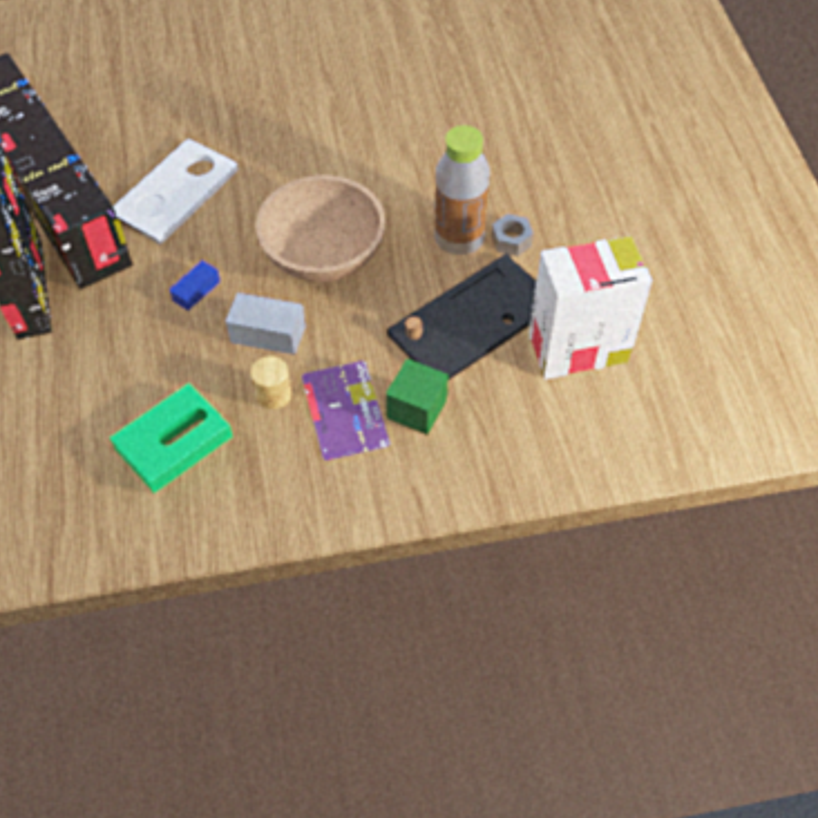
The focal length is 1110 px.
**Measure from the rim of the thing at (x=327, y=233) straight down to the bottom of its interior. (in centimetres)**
3.8

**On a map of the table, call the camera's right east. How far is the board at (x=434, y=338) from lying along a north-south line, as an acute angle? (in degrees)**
52

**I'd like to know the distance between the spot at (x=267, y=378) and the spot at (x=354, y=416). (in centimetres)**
7.7

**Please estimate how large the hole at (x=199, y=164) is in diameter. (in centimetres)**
2.9

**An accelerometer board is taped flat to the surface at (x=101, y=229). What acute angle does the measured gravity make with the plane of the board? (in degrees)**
1

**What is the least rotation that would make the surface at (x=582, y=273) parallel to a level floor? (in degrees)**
0

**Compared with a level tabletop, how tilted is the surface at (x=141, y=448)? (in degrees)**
1

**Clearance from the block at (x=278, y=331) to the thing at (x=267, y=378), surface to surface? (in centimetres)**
2.8

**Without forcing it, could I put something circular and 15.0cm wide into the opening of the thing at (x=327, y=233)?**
nope

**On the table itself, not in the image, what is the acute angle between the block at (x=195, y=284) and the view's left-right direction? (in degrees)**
53

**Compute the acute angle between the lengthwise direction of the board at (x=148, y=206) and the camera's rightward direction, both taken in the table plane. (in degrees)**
56

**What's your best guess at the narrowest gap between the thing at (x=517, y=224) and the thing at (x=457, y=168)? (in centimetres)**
0.7

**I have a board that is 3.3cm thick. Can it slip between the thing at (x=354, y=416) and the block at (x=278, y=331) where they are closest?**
nope

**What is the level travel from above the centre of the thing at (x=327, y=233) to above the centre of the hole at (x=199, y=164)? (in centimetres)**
16.0

